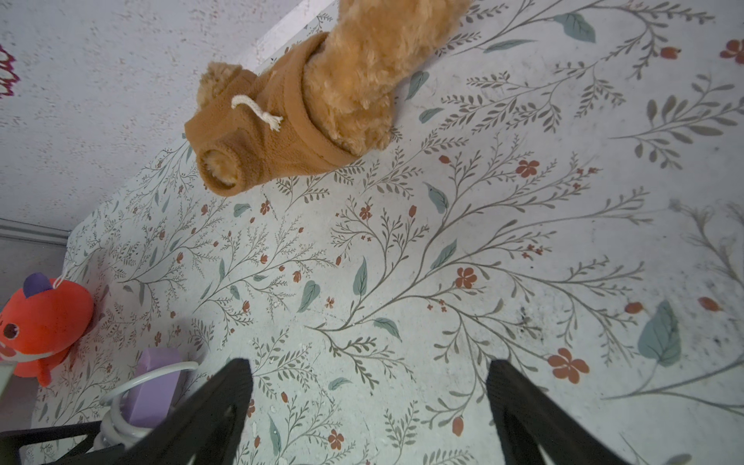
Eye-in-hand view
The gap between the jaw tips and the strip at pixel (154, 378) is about 30.1 centimetres.
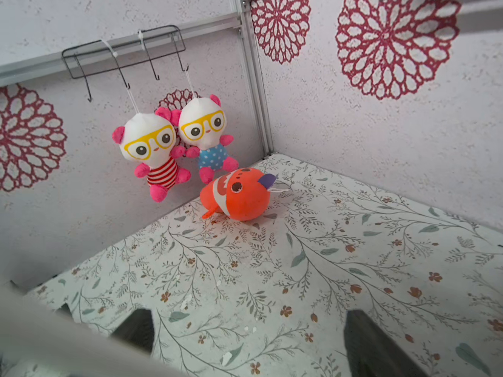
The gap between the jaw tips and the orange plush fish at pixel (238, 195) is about 39.6 centimetres.
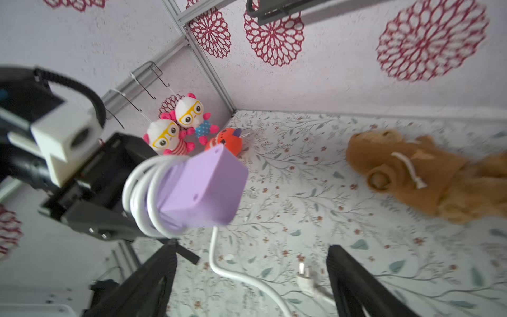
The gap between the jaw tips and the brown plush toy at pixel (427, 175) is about 35.9 centimetres.
